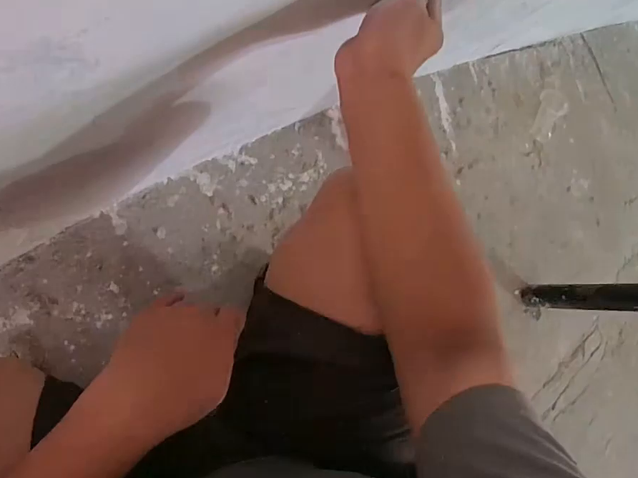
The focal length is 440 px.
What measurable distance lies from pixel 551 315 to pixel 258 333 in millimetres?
961

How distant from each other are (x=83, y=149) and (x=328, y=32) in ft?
0.852

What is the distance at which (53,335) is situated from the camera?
0.595 meters

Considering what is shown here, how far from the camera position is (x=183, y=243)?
704 mm

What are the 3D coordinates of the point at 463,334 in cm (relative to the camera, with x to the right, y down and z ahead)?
(9.9, 6.1, 28.2)

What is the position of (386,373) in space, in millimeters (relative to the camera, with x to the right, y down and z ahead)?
(59, 111, 356)

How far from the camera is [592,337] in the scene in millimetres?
1161

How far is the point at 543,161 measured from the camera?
1.130 m

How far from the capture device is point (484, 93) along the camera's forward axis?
40.90 inches

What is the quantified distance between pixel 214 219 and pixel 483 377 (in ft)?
1.836

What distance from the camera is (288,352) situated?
0.396 meters

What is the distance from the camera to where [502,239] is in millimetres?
1014

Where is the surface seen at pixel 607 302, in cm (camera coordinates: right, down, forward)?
(72.3, 13.1, 91.4)

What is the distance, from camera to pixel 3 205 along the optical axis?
34.7 cm

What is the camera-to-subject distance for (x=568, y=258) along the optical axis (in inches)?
44.53
